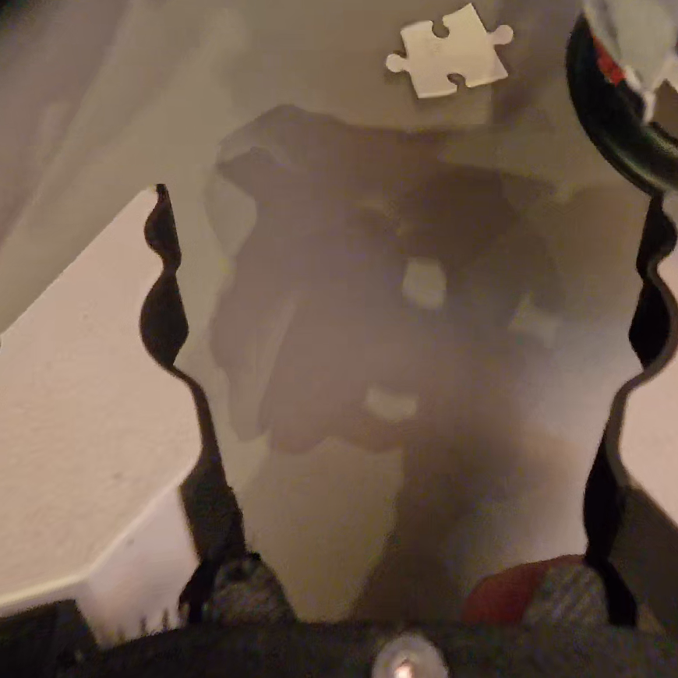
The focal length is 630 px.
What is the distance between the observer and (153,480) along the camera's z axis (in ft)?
0.24

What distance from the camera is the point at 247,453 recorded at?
0.521 ft

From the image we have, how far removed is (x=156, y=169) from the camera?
0.573ft

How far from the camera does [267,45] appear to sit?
0.594 feet

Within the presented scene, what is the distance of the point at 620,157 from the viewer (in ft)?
0.54

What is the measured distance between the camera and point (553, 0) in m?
0.18

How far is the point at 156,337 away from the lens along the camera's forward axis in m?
0.10

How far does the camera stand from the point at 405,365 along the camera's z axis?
16.1 centimetres

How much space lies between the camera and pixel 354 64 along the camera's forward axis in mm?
179
